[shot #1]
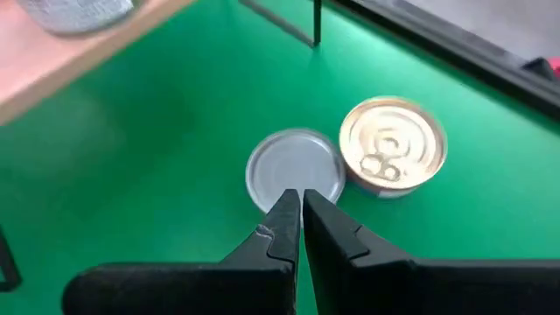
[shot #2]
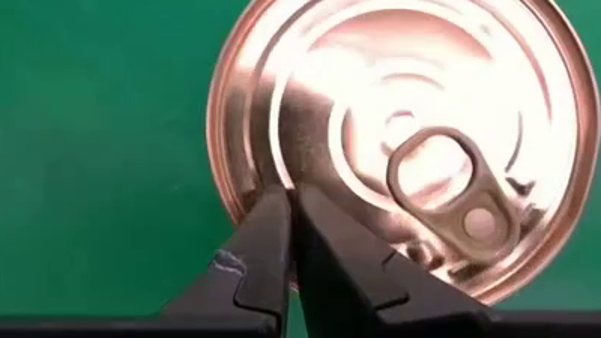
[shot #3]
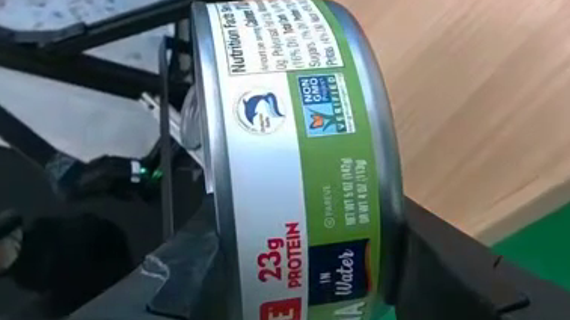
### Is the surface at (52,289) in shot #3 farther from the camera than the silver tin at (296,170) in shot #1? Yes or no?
Yes

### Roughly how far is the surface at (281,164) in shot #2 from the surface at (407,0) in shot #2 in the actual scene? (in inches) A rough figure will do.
2

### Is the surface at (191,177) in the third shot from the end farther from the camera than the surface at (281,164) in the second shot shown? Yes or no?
Yes

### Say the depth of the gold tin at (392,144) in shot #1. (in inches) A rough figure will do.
10

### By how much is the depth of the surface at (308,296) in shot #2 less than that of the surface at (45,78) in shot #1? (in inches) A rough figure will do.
3

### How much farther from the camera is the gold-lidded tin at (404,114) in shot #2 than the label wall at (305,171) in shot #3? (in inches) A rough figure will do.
2

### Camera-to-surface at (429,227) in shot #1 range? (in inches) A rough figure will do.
10

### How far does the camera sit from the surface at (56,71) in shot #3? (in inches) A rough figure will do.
23

